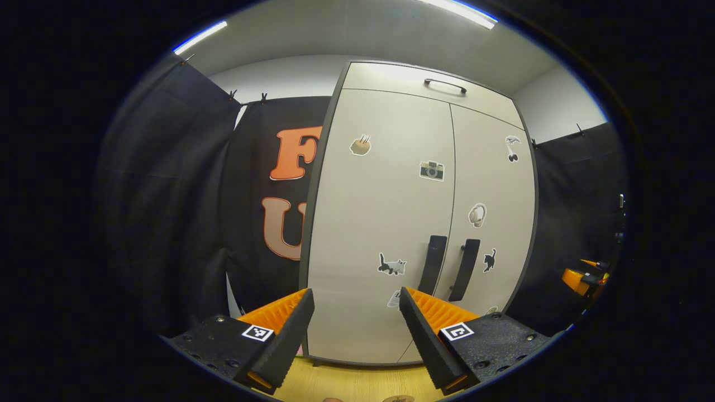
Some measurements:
Operator: Give me the depth of the cabinet at (391, 223). Answer in cm. Round it.
Robot: 30 cm
Operator: how far is pixel (224, 269) from the cabinet at (391, 223) in real life
Answer in cm. Round it.
Robot: 84 cm
Operator: Compute the depth of pixel (335, 128) in camera coordinates. Answer in cm. Round it.
Robot: 33 cm
Operator: Is pixel (247, 240) less than 44 cm out from the lens?
Robot: no
